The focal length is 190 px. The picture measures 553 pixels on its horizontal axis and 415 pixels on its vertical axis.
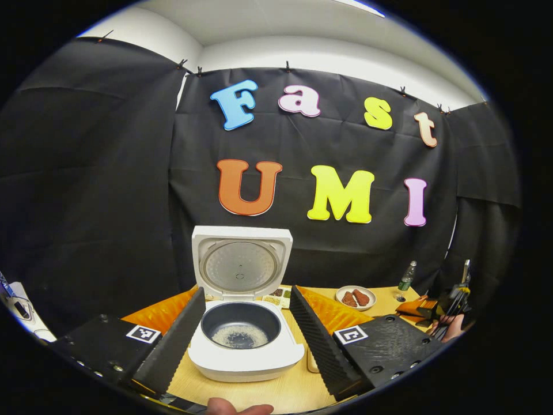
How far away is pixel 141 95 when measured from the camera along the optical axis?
513 mm

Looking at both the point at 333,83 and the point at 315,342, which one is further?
the point at 333,83

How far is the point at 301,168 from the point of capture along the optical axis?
2.784 ft

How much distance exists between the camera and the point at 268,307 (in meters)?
0.44

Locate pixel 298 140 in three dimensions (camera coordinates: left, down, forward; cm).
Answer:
(-11.4, -36.3, 83.2)

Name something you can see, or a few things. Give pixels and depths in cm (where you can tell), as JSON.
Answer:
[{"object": "small compartment tray", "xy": [280, 296], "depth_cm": 66.8}, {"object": "white rice cooker", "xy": [243, 360]}]

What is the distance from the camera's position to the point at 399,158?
78.9cm

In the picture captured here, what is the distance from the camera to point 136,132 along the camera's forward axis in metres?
0.56

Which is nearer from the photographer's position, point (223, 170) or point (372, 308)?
point (372, 308)

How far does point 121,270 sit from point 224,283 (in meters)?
0.54

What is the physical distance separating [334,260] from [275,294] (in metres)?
0.36

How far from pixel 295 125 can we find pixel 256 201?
470 millimetres

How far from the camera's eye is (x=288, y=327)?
0.35 meters

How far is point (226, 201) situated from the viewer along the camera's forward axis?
86.3 cm

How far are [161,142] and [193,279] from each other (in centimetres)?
87.3

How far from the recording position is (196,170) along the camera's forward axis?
0.83m

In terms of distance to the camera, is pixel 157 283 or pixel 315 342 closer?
pixel 315 342

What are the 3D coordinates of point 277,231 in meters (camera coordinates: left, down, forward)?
(-0.004, 0.064, 0.418)
